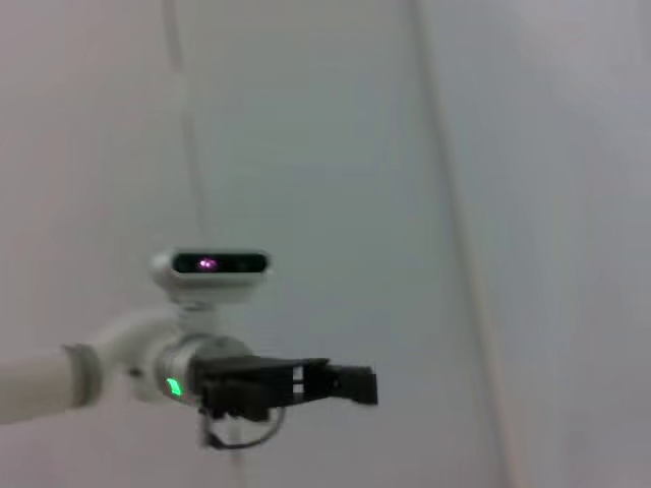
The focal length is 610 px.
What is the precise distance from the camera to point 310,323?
87.4 cm

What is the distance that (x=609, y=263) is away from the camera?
26.87 inches

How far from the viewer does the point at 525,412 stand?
0.852 metres

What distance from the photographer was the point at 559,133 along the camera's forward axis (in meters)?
0.735

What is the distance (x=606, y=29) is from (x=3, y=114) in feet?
2.407

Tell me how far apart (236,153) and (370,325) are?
1.039 ft

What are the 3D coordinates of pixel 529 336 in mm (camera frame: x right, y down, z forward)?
(263, 121, 826)

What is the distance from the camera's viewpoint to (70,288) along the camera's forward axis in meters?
0.793

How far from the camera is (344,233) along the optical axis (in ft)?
2.987

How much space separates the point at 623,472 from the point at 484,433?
9.71 inches

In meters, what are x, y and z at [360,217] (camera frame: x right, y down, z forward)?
(0.042, -0.043, 0.922)

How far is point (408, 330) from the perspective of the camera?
916mm

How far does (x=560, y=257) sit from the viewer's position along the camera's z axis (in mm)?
753

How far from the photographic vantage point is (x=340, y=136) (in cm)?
92.9

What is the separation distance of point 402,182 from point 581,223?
0.302 metres

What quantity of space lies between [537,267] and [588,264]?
8.9cm

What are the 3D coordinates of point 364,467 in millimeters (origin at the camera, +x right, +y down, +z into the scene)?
(45, 309, 864)

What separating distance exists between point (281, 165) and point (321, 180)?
0.064m
